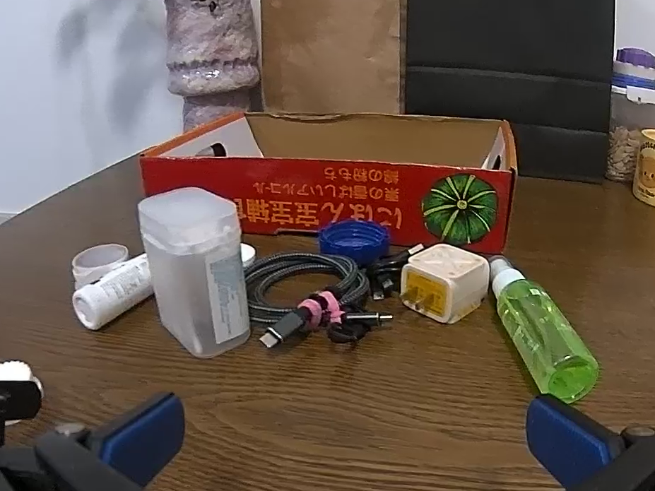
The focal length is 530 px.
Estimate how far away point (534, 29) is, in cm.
55.2
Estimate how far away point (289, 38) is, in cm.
68.3
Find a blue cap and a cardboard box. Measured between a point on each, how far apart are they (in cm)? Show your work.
Blue cap: pixel (362, 239), depth ≈ 40.2 cm
Cardboard box: pixel (436, 179), depth ≈ 39.7 cm
Offset in the image plane ≈ 7.3 cm
Depth offset = 40.2 − 39.7 = 0.5 cm
Straight-line distance = √(offset in the image plane² + depth offset²) = √(7.3² + 0.5²) = 7.3 cm
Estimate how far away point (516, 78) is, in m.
0.584
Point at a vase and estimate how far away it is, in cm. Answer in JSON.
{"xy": [213, 39], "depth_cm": 64.0}
